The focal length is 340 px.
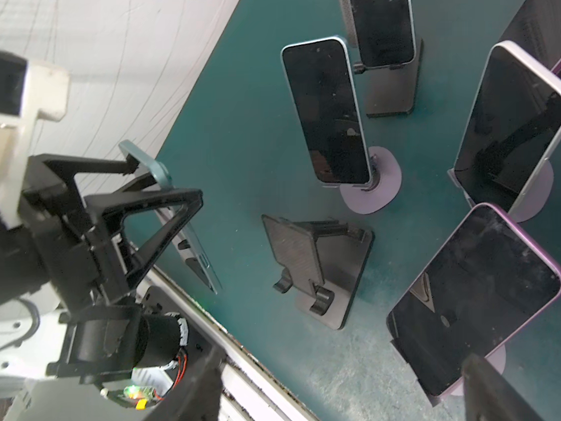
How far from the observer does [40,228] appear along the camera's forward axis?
0.710ft

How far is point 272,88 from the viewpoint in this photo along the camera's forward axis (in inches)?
22.75

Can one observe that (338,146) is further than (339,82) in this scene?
Yes

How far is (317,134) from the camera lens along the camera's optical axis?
0.351m

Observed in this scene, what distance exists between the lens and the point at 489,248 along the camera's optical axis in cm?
20.8

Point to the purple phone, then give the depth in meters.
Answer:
(478, 288), 0.217 meters

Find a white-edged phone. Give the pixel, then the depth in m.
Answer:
(514, 127), 0.208 m

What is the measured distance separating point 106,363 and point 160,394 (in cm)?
12.7

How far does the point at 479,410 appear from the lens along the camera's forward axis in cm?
7.9

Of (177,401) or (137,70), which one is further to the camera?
(137,70)

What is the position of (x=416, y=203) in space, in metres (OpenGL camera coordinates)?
(0.160, 0.007, -0.371)

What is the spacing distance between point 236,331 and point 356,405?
18.6 cm

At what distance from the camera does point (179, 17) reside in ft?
2.281

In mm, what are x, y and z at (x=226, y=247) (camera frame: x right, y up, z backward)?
(-76, -50, -536)

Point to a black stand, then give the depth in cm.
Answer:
[314,269], 33.0 cm

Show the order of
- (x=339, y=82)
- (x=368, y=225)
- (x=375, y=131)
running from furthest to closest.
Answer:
(x=375, y=131) → (x=368, y=225) → (x=339, y=82)

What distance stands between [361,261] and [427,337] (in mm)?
141

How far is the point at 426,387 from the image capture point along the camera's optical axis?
0.862ft

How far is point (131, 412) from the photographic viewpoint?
21.62 inches

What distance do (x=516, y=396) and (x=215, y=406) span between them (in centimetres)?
7.8
